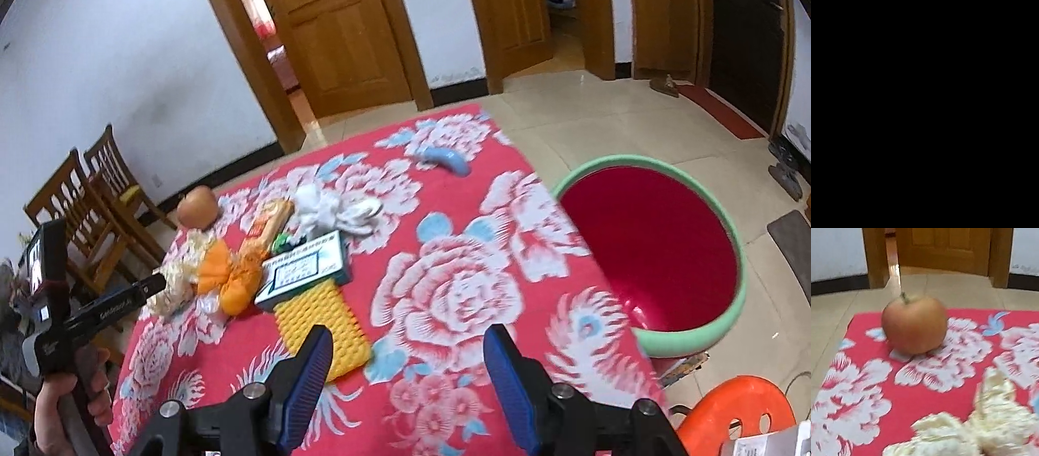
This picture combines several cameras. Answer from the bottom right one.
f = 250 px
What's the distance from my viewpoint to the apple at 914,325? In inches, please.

About 9.6 inches from the camera.

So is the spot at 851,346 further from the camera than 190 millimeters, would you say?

Yes

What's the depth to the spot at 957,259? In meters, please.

Around 1.920 meters.

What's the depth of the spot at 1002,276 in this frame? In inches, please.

That's 66.7 inches.

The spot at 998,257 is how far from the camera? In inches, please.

That's 63.8 inches.

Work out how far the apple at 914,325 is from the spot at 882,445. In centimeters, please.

About 11.7 centimeters.

